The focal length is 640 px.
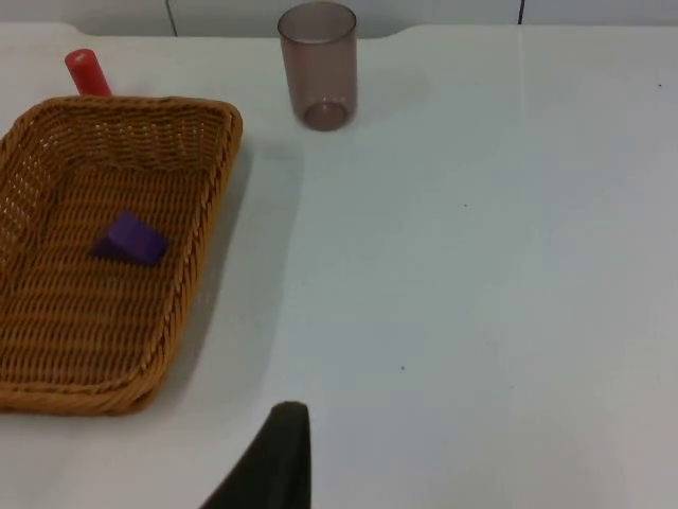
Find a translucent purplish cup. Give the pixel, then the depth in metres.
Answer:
(319, 64), 0.558 metres

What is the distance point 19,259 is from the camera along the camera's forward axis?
0.52 m

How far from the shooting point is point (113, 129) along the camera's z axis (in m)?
0.56

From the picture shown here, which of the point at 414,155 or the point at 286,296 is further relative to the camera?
the point at 414,155

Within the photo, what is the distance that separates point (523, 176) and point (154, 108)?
1.049 feet

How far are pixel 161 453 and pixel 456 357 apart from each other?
0.671 ft

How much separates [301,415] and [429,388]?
335 millimetres

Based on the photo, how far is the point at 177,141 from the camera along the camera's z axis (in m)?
0.56

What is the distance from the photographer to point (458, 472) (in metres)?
0.39

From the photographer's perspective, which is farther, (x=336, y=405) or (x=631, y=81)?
(x=631, y=81)

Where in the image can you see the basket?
(202,244)

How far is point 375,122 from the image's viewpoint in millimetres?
630

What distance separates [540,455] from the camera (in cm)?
39.9

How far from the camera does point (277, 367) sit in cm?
45.1

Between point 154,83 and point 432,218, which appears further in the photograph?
point 154,83

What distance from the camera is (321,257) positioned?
20.34 inches

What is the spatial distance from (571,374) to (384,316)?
0.13 meters

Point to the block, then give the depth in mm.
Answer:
(128, 239), 494 mm

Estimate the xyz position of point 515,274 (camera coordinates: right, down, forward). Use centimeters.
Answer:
(13.5, 0.1, 49.4)

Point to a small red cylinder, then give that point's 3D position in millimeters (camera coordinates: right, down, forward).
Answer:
(88, 72), at (-238, -192, 623)

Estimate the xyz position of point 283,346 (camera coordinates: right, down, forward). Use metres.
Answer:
(-0.039, 0.052, 0.462)
